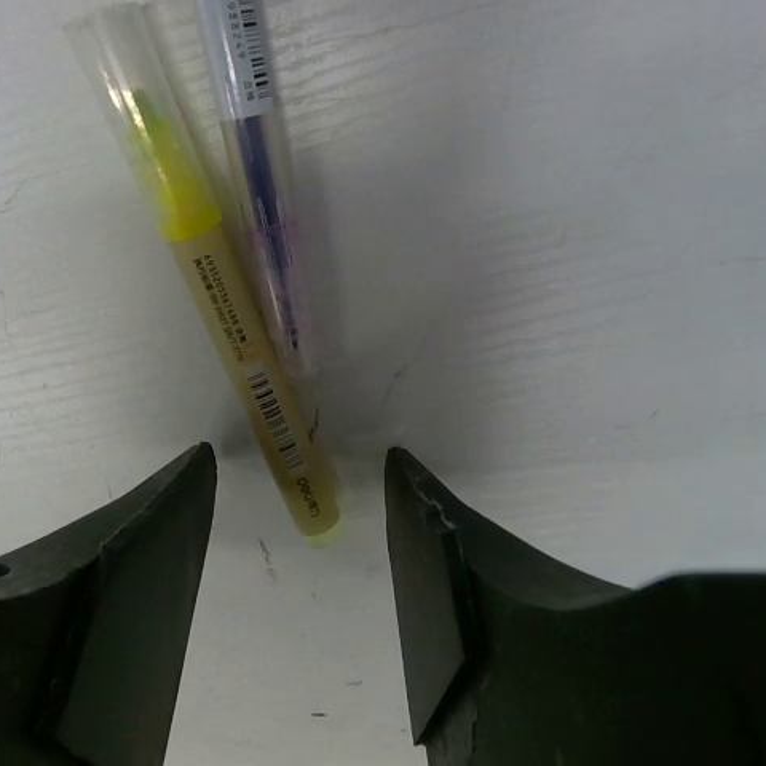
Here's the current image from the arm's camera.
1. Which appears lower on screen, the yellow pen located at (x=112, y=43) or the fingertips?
the fingertips
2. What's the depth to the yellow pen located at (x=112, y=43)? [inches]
4.3
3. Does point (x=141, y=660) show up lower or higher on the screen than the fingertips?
lower
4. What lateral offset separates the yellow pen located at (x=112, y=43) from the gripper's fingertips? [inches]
1.2 to the left
